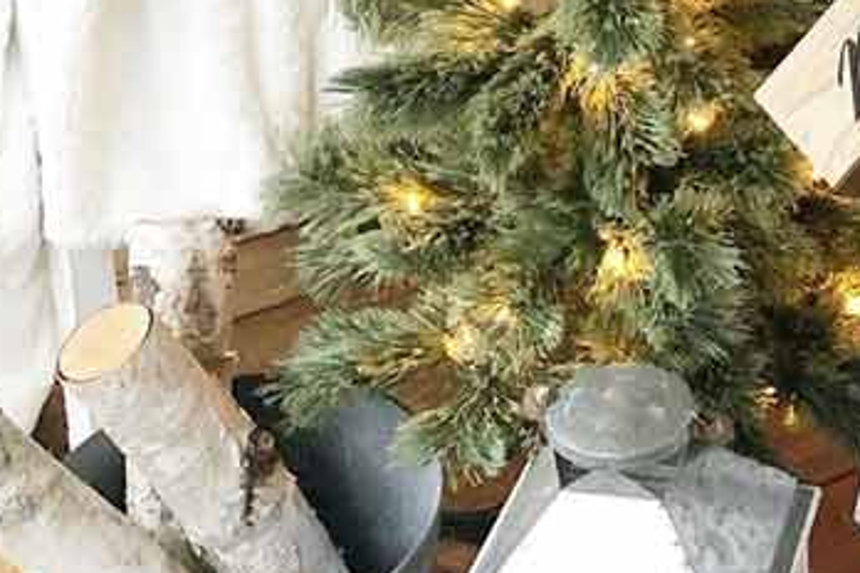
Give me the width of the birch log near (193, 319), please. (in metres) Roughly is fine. 0.09 m
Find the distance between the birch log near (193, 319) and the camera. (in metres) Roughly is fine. 2.75 m
